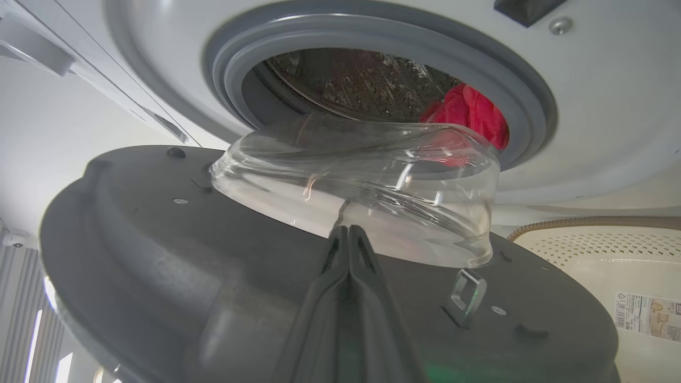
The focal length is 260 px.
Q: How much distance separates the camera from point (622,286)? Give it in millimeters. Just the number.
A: 349
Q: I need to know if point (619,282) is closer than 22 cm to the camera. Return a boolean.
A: false
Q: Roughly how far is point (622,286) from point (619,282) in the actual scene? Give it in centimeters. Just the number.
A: 0.8
